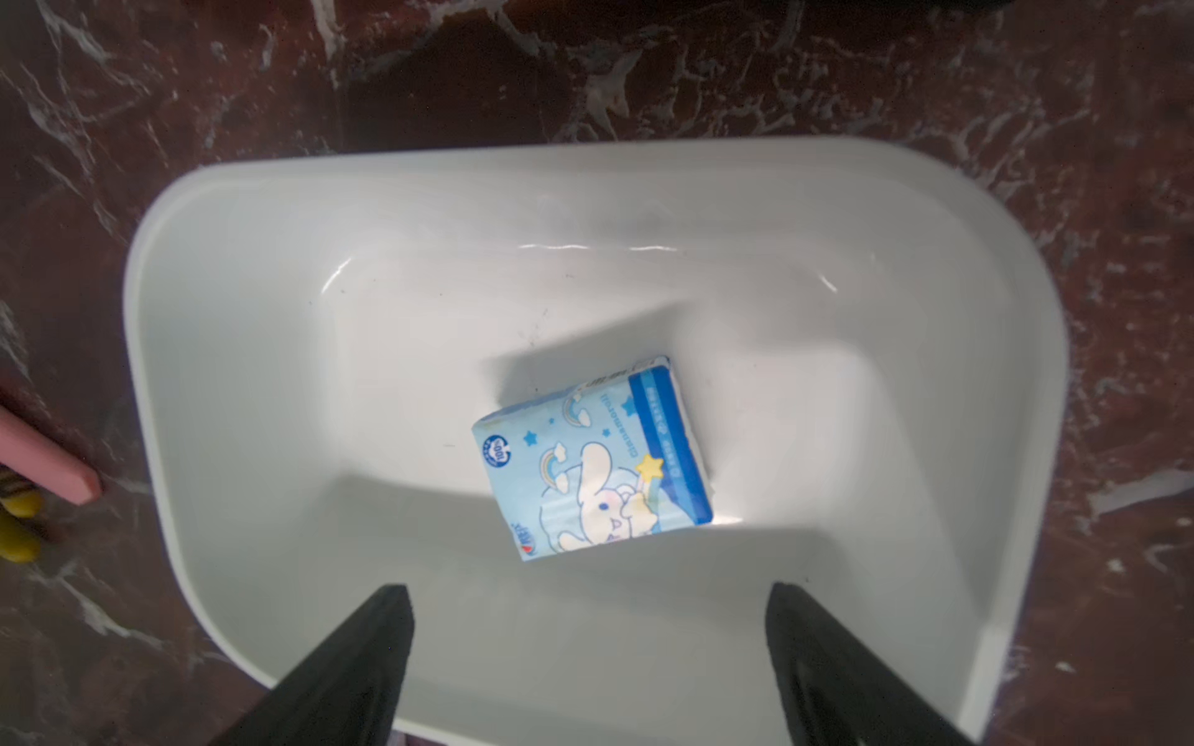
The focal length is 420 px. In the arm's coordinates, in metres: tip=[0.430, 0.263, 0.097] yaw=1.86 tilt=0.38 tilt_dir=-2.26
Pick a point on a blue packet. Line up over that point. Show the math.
Blue packet: at (594, 458)
Where the gripper would land: (619, 507)
Offset right in the image ≈ -0.009 m
Offset up in the image ≈ 0.015 m
Image right, in the arm's axes = (cos(yaw), sin(yaw)) = (cos(1.86), sin(1.86)) = (-0.285, 0.958)
Image up, in the arm's axes = (-sin(yaw), cos(yaw)) = (-0.958, -0.285)
Move = offset right · image right + offset up · image up = -0.009 · (-0.285, 0.958) + 0.015 · (-0.958, -0.285) = (-0.012, -0.013) m
Goal = tip + move = (0.430, 0.263) + (-0.012, -0.013) = (0.418, 0.250) m
Length of the move = √((-0.012)² + (-0.013)²) = 0.018 m
Lined up to begin with (within 0.02 m)? 0.018 < 0.02, so yes
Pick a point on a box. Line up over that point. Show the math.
Box: at (258, 311)
Where the gripper would land: (619, 507)
Offset right in the image ≈ -0.152 m
Offset up in the image ≈ 0.059 m
Image right, in the arm's axes = (cos(yaw), sin(yaw)) = (cos(1.86), sin(1.86)) = (-0.285, 0.958)
Image up, in the arm's axes = (-sin(yaw), cos(yaw)) = (-0.958, -0.285)
Move = offset right · image right + offset up · image up = -0.152 · (-0.285, 0.958) + 0.059 · (-0.958, -0.285) = (-0.013, -0.162) m
Goal = tip + move = (0.430, 0.263) + (-0.013, -0.162) = (0.417, 0.101) m
Length of the move = √((-0.013)² + (-0.162)²) = 0.163 m
Lined up to begin with (within 0.02 m)? 0.163 ≥ 0.02, so no
